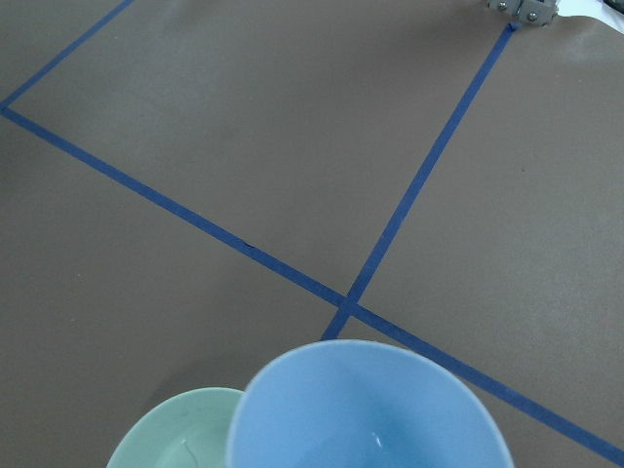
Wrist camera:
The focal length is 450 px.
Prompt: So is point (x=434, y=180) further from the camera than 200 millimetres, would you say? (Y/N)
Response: Y

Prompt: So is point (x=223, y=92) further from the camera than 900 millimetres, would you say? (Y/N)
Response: N

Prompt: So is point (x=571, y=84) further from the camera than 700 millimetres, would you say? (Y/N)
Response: N

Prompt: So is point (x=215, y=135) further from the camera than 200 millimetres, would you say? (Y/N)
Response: Y

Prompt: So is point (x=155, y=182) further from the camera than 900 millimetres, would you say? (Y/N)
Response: N

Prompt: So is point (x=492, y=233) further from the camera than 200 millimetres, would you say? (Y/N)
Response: Y

